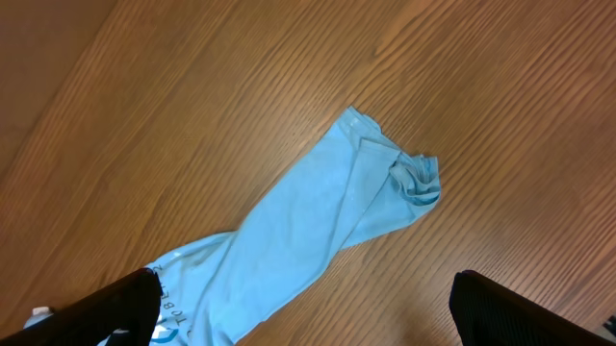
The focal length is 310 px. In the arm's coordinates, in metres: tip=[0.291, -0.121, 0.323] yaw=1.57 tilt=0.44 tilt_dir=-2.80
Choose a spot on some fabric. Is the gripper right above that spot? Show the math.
Fabric: at (358, 190)
Spot straight below the gripper: (344, 195)
Offset right in the picture ≈ 0.018 m
Offset up in the picture ≈ 0.007 m
Picture right, in the arm's axes = (cos(yaw), sin(yaw)) = (cos(1.57), sin(1.57)) = (0.001, 1.000)
Picture up, in the arm's axes = (-sin(yaw), cos(yaw)) = (-1.000, 0.001)
Move = offset right × picture right + offset up × picture up = 0.018 × (0.001, 1.000) + 0.007 × (-1.000, 0.001) = (-0.007, 0.018) m
Target = tip + move = (0.291, -0.121) + (-0.007, 0.018) = (0.284, -0.103) m
Length of the move = √((-0.007)² + 0.018²) = 0.019 m
Lined up (within 0.02 m)? 0.019 < 0.02, so yes
